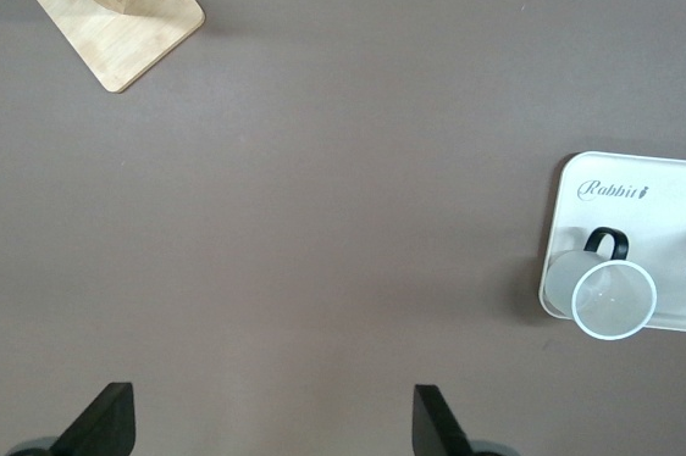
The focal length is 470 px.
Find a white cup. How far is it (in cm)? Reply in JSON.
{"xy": [607, 294], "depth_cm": 62.3}
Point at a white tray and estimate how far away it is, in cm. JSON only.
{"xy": [636, 195], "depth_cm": 60.6}
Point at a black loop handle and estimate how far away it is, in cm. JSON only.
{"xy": [620, 239], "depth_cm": 54.8}
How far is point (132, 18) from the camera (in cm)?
59.3
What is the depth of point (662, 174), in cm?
60.0
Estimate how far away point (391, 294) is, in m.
0.644
